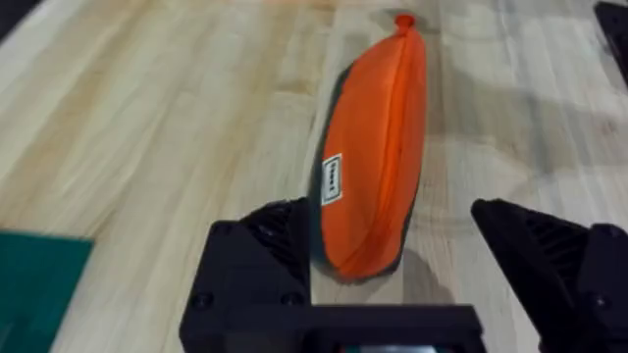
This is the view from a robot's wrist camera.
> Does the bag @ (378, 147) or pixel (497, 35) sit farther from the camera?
pixel (497, 35)
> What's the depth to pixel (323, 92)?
37.4 cm
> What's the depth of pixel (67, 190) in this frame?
28.2 cm
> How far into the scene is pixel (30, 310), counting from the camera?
23.3 cm
